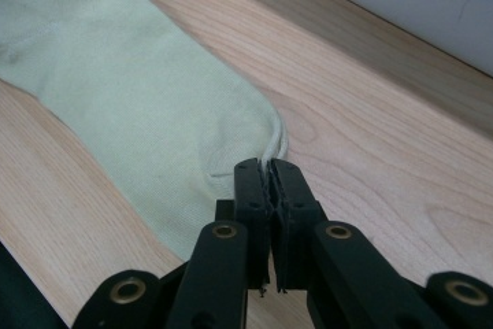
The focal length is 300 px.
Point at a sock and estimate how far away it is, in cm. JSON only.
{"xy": [170, 119], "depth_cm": 13.3}
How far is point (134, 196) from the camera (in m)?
0.13
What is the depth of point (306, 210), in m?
0.08
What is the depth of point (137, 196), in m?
0.12
